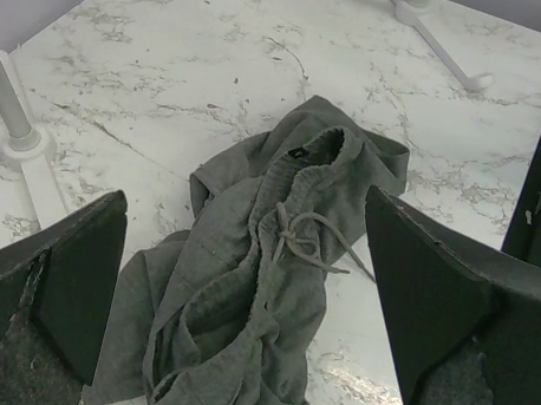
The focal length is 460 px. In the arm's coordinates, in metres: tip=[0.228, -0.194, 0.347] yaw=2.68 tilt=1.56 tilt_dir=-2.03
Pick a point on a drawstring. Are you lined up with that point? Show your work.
Drawstring: at (288, 239)
Going straight down, the gripper lands at: (263, 392)
Offset right in the image ~ 0.027 m
Offset up in the image ~ 0.133 m
Image right, in the arm's axes = (cos(yaw), sin(yaw)) = (cos(2.68), sin(2.68)) = (-0.895, 0.445)
Image up, in the arm's axes = (-sin(yaw), cos(yaw)) = (-0.445, -0.895)
Move = offset right * image right + offset up * image up = 0.027 * (-0.895, 0.445) + 0.133 * (-0.445, -0.895) = (-0.083, -0.107) m
Target = tip + move = (0.228, -0.194) + (-0.083, -0.107) = (0.145, -0.301) m
Distance to move = sqrt((-0.083)**2 + (-0.107)**2) = 0.135 m
Lined up (within 0.02 m)? 0.135 >= 0.02, so no
